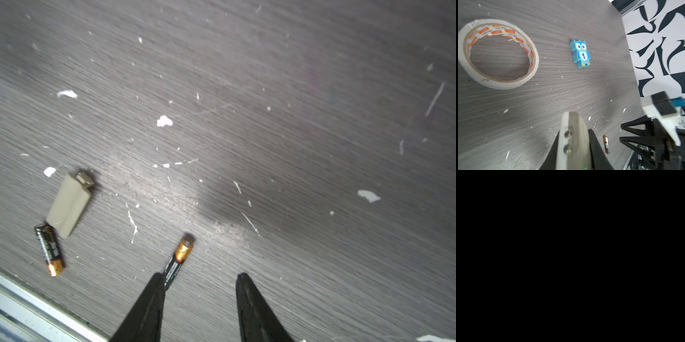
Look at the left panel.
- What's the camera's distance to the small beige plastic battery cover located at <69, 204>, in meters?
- In this image, the depth of the small beige plastic battery cover located at <69, 204> is roughly 0.133 m.
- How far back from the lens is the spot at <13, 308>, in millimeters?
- The depth of the spot at <13, 308> is 163 mm.
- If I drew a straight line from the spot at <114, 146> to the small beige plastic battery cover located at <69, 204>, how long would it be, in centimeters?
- The real-world distance between the spot at <114, 146> and the small beige plastic battery cover located at <69, 204> is approximately 5.8 cm.
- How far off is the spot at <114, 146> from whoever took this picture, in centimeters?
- In this image, the depth of the spot at <114, 146> is roughly 13.0 cm.
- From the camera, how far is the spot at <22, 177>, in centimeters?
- The spot at <22, 177> is at a depth of 13.8 cm.
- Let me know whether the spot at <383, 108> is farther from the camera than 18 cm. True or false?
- false
